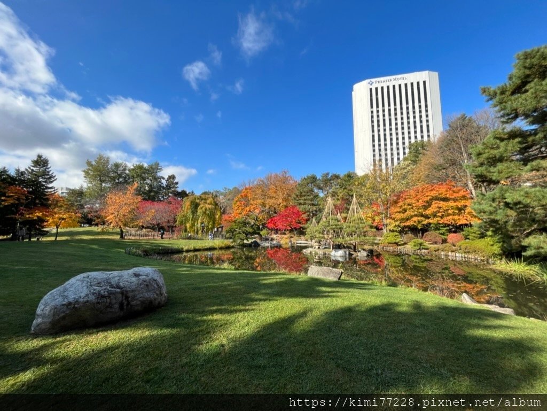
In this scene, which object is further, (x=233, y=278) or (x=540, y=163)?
(x=540, y=163)

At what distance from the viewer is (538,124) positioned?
7.12 meters

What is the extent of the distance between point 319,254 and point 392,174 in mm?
11358

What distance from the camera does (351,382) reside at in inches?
71.5

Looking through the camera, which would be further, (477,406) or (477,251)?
(477,251)

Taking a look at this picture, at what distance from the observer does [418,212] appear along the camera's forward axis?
16.8 m

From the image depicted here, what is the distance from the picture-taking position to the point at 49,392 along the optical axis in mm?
1646

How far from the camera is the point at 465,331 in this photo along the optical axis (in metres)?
2.81

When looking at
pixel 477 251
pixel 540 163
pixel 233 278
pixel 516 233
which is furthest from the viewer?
pixel 477 251

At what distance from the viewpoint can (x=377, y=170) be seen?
2105cm

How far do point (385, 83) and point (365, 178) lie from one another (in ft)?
132

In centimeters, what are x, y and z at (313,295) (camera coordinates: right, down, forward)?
(70, 158, 412)

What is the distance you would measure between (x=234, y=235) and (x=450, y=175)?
18.0 meters

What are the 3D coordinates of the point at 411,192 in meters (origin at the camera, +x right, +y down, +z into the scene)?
(10.30, -1.00, 17.69)

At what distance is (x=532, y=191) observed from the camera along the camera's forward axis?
6.46m

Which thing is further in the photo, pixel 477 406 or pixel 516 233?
pixel 516 233

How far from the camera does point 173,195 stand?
38500 mm

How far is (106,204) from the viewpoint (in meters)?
26.8

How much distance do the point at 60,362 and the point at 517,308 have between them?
8.24 metres

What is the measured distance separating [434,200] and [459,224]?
2.75 metres

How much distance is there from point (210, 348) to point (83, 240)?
751 inches

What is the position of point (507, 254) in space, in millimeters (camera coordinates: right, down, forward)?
(10144, 2133, 10250)

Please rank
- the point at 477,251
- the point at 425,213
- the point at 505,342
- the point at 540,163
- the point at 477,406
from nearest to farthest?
the point at 477,406 → the point at 505,342 → the point at 540,163 → the point at 477,251 → the point at 425,213
